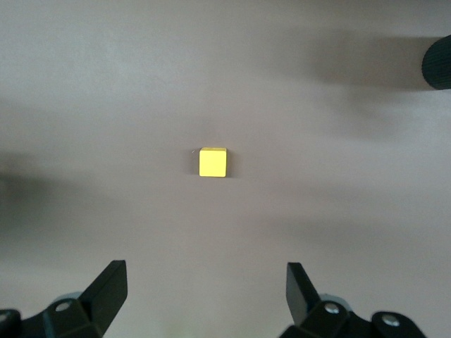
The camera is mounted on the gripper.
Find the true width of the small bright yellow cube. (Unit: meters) 0.049
